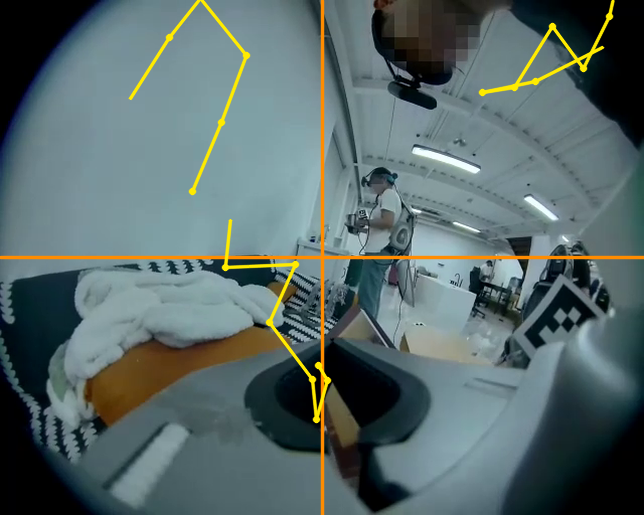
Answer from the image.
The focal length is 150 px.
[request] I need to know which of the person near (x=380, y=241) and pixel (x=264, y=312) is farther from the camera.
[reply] person near (x=380, y=241)
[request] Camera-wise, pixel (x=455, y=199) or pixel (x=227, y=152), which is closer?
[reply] pixel (x=227, y=152)
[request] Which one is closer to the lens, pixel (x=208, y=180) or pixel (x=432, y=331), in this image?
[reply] pixel (x=208, y=180)
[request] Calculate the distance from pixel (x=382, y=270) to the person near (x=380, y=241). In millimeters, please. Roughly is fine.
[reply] 219
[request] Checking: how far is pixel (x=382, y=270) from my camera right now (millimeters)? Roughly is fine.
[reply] 1147
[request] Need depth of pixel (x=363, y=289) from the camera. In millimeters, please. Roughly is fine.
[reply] 1195
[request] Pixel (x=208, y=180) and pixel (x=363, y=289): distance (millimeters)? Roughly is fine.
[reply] 1189
